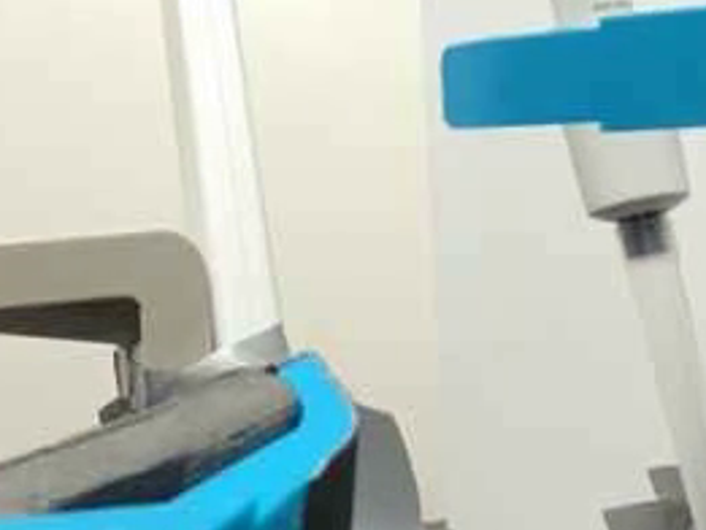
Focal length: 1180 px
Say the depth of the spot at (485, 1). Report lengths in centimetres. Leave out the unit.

72.4

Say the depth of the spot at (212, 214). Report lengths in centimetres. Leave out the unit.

36.8

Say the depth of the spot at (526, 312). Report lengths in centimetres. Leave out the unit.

71.1

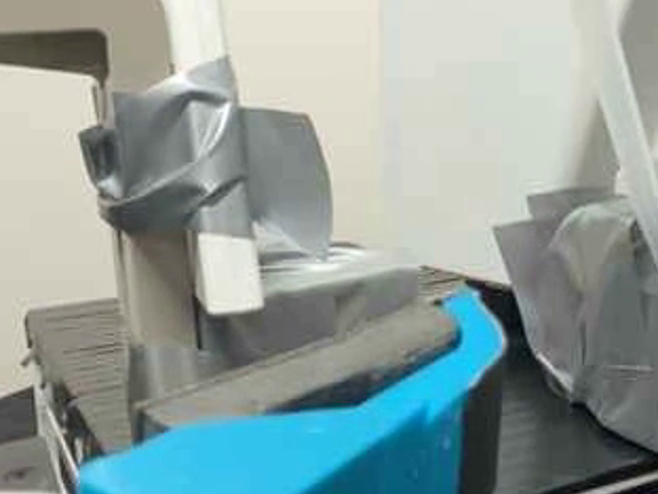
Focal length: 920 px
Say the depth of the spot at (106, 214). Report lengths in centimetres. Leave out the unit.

34.8

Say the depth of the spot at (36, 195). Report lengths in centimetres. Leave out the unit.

110.3

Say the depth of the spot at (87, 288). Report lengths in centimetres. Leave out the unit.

115.4

